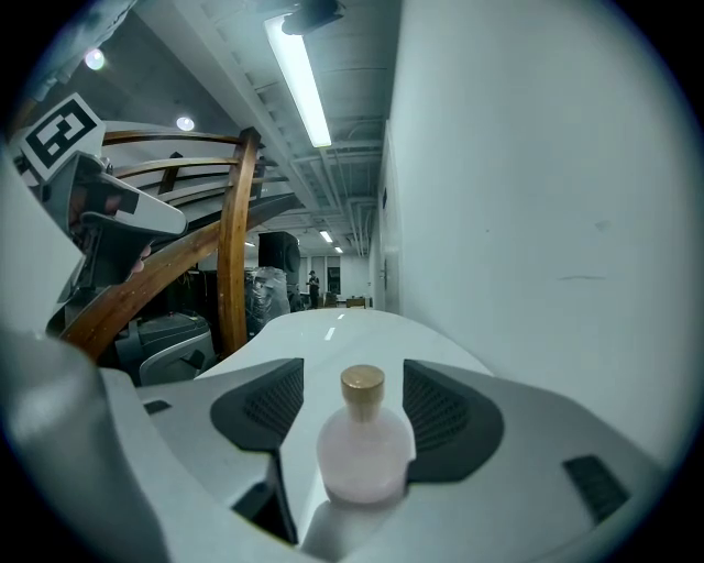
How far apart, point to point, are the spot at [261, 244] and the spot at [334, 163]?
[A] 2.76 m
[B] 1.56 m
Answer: B
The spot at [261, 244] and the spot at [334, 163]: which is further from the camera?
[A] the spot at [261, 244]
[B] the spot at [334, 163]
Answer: A
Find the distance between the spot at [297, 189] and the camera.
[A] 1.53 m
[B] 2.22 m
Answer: B
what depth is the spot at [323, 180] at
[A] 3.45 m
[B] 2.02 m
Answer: B
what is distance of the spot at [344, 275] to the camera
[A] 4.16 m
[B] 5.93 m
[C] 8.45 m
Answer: A
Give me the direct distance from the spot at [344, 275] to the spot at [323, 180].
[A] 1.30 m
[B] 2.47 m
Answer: B
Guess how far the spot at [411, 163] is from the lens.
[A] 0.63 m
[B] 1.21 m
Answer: A
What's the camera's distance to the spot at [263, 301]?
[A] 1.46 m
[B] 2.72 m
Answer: A
